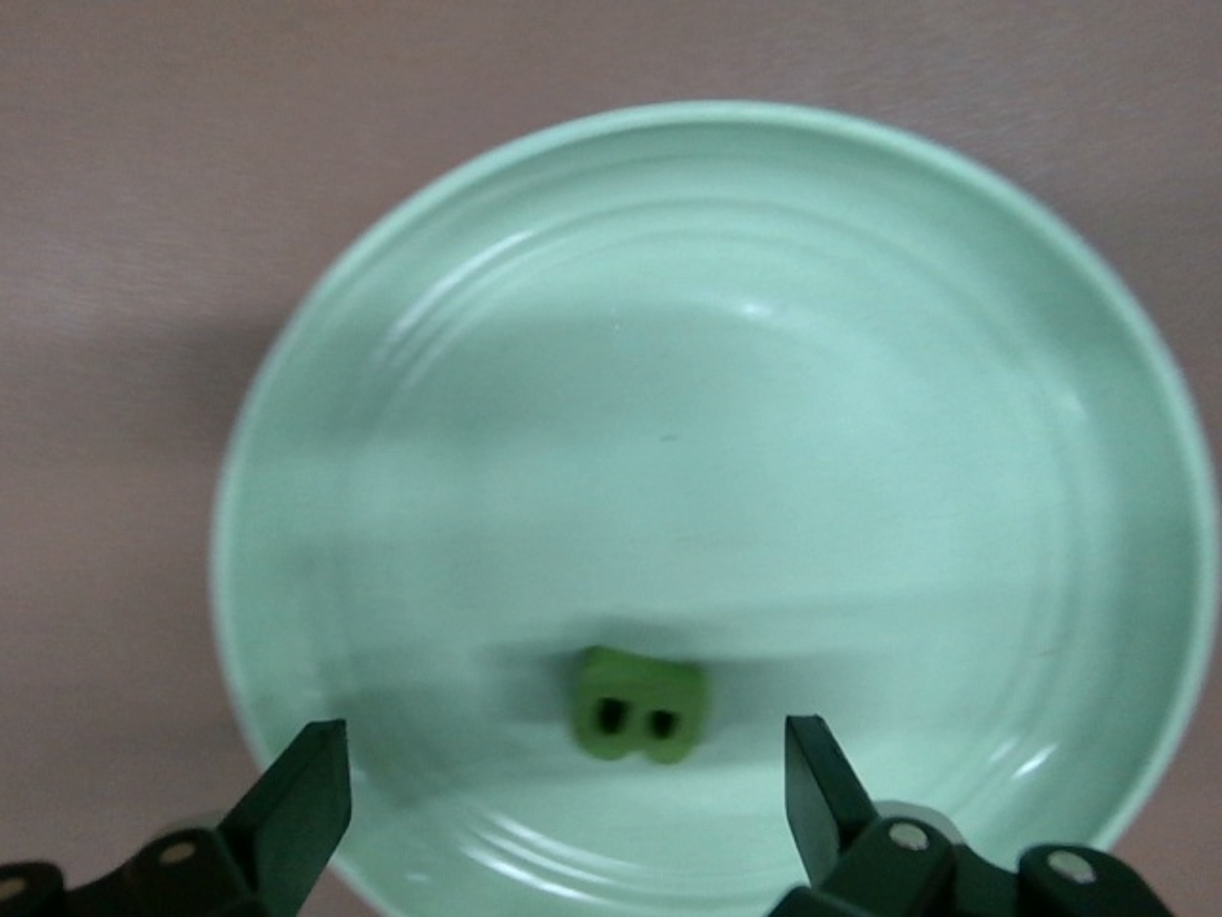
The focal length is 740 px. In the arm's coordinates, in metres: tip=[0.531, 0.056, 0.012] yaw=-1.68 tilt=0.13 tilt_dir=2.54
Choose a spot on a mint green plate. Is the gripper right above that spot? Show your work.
Mint green plate: at (745, 390)
Where the gripper would land: (570, 711)
Offset right in the image ≈ 0.039 m
Offset up in the image ≈ 0.074 m
Image right, in the arm's axes = (cos(yaw), sin(yaw)) = (cos(-1.68), sin(-1.68)) = (-0.109, -0.994)
Image up, in the arm's axes = (-sin(yaw), cos(yaw)) = (0.994, -0.109)
Move = offset right × image right + offset up × image up = 0.039 × (-0.109, -0.994) + 0.074 × (0.994, -0.109) = (0.069, -0.047) m
New position = tip + move = (0.531, 0.056) + (0.069, -0.047) = (0.600, 0.009) m
Distance to move = √(0.069² + (-0.047)²) = 0.083 m
Lined up (within 0.02 m)? 0.083 ≥ 0.02, so no
